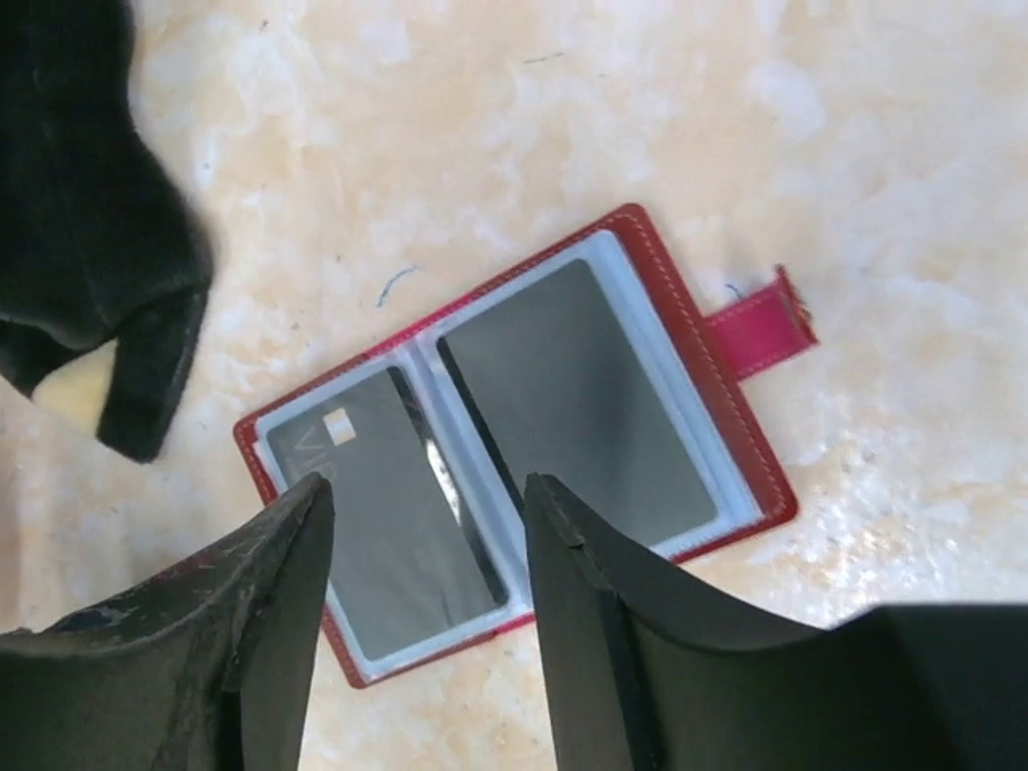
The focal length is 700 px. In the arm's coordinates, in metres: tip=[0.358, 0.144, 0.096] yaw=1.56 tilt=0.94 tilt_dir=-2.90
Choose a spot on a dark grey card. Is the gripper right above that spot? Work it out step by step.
Dark grey card: at (556, 389)
Going straight down, the gripper lands at: (508, 462)
Offset right in the image ~ 0.015 m
Offset up in the image ~ 0.023 m
Image right, in the arm's axes = (cos(yaw), sin(yaw)) = (cos(1.56), sin(1.56)) = (0.011, 1.000)
Image up, in the arm's axes = (-sin(yaw), cos(yaw)) = (-1.000, 0.011)
Move = offset right * image right + offset up * image up = 0.015 * (0.011, 1.000) + 0.023 * (-1.000, 0.011) = (-0.023, 0.015) m
Target = tip + move = (0.358, 0.144) + (-0.023, 0.015) = (0.335, 0.159) m
Length of the move = sqrt((-0.023)**2 + 0.015**2) = 0.027 m
Lined up (within 0.02 m)? 0.027 >= 0.02, so no
